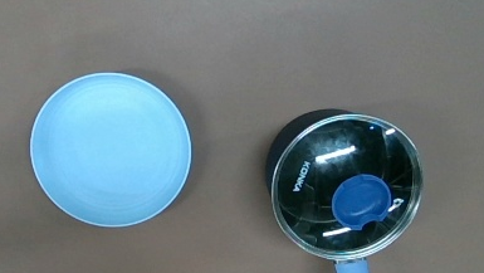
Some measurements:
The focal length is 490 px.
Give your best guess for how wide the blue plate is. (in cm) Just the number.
20.0

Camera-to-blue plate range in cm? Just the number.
62.6

